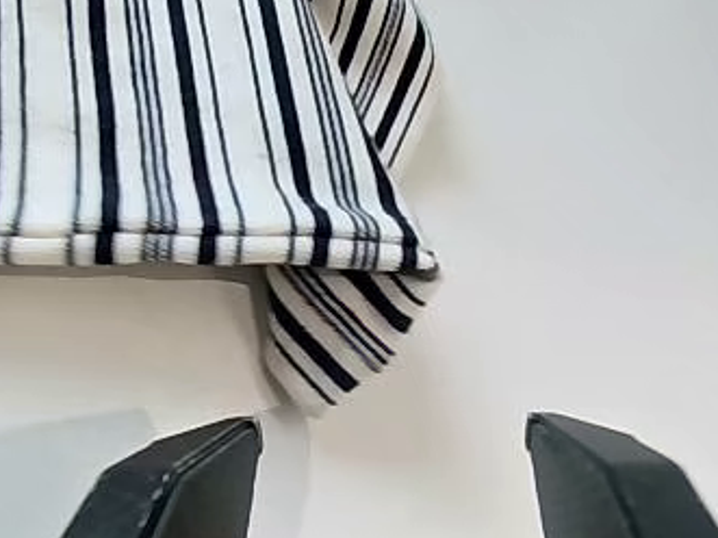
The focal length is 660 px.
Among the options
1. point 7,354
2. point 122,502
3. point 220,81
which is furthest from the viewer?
point 220,81

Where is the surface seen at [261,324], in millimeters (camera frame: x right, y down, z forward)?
(-22, 13, 152)

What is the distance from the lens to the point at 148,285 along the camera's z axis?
14.4 cm

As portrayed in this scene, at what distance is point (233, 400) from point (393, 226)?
5.5cm

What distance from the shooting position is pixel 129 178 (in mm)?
143

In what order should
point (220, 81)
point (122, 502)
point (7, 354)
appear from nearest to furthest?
point (122, 502) → point (7, 354) → point (220, 81)

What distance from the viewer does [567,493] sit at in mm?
82

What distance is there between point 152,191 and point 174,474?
0.083 meters

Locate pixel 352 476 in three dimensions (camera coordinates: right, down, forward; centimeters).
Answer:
(-0.2, 4.7, 14.3)

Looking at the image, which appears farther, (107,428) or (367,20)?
(367,20)

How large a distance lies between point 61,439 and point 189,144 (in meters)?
0.068

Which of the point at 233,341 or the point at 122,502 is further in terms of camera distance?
the point at 233,341

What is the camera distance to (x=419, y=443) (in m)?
0.154

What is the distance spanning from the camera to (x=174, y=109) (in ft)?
0.517

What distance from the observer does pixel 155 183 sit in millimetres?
144

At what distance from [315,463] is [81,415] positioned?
48mm

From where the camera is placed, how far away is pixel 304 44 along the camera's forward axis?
0.183 m

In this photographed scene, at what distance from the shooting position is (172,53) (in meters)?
0.166

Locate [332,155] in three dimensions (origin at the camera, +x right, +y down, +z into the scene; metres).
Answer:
(-0.006, -0.027, 0.167)

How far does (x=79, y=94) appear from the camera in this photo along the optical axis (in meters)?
0.151

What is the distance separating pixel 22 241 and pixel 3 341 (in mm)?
19

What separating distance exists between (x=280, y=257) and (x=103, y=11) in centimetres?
7.0

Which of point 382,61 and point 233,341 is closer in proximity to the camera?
point 233,341
